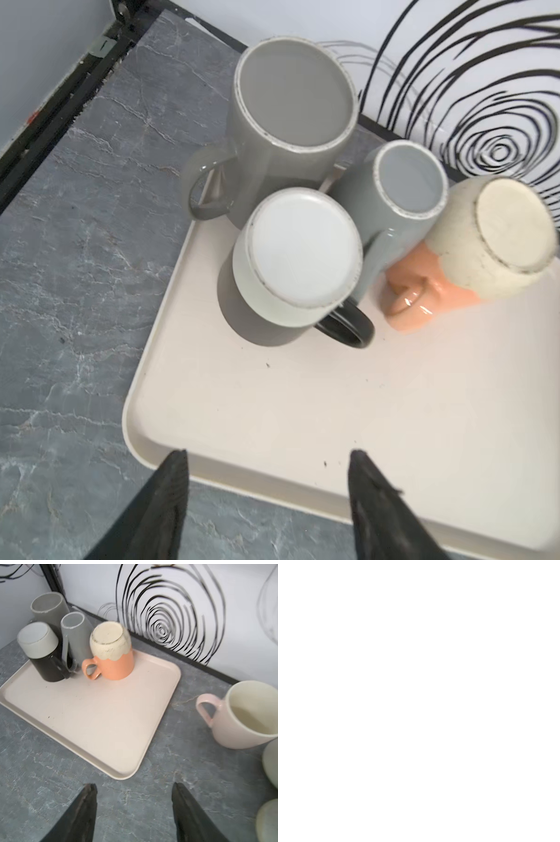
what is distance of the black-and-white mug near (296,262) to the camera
6.7 inches.

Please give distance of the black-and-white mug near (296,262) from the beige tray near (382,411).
6.5 inches.

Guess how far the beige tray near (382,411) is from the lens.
10.5 inches.

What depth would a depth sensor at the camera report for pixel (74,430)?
8.4 inches.

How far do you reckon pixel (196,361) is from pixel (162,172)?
6.2 inches.

